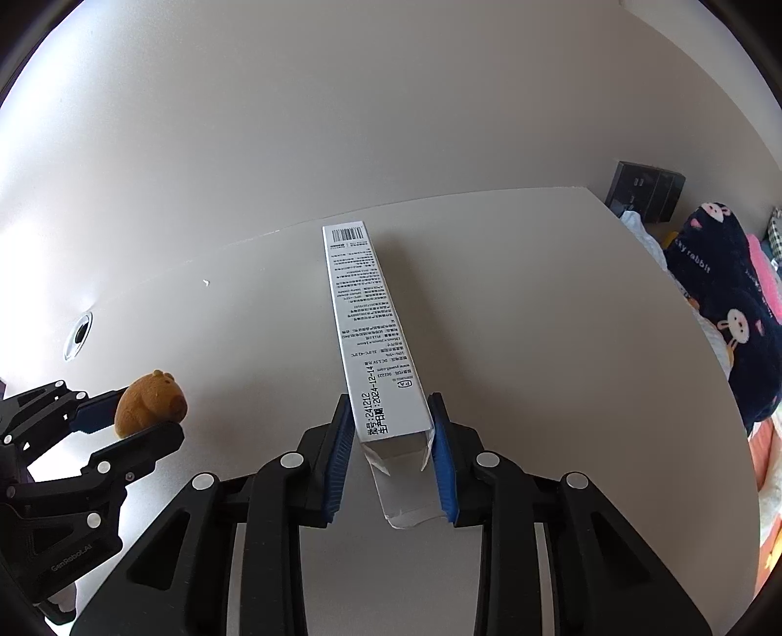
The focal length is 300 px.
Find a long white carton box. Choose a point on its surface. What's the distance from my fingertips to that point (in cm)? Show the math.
Where the fingertips would meet: pixel (393, 411), depth: about 12.9 cm
Long white carton box: pixel (395, 429), depth: about 10.0 cm
Forward = object depth - fingertip depth = 10.0 - 12.9 = -2.9 cm
Right of the fingertips: about 0.0 cm
Down from the fingertips: about -0.2 cm
Straight-line distance = sqrt(forward^2 + right^2 + down^2) = sqrt((-2.9)^2 + 0.0^2 + (-0.2)^2) = 2.9 cm
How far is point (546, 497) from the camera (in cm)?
6.5
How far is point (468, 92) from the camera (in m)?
0.16
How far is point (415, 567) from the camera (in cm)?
9.9
